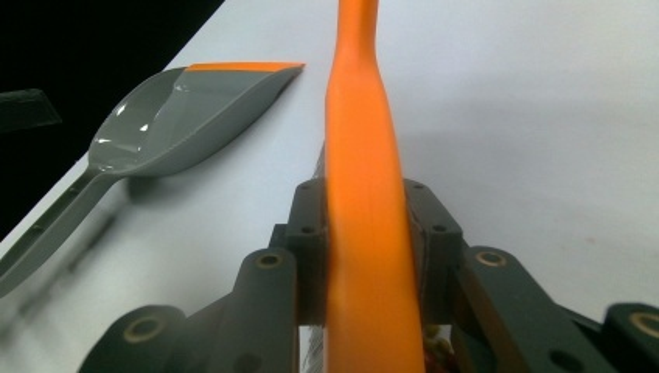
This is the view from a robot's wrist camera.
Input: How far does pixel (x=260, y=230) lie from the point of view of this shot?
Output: About 18.6 centimetres.
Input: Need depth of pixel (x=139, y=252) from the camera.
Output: About 22.9 centimetres.
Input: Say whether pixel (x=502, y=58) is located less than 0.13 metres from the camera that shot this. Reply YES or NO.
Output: NO.
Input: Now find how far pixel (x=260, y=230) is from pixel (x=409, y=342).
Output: About 12.9 centimetres.
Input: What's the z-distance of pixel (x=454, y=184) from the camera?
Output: About 14.7 centimetres.
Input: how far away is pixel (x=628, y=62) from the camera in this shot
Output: About 14.0 centimetres.
